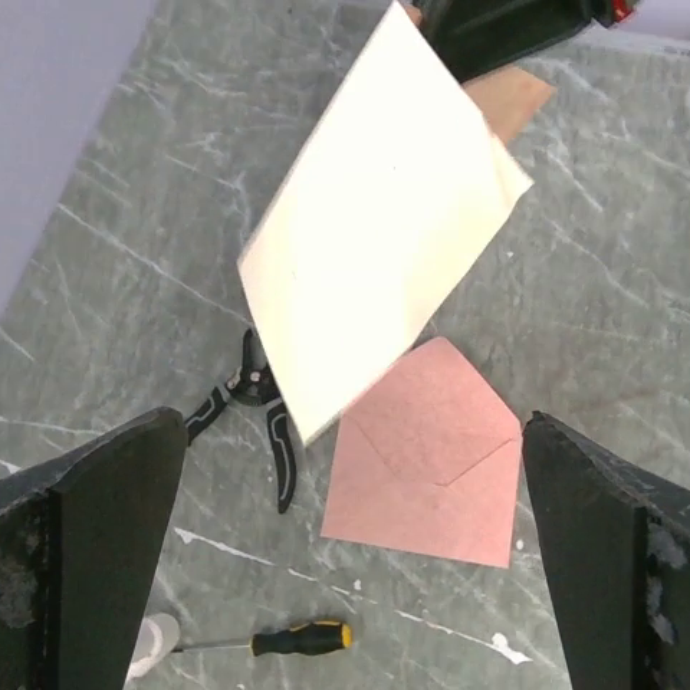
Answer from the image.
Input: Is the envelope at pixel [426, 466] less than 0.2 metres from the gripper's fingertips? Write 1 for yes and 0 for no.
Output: 0
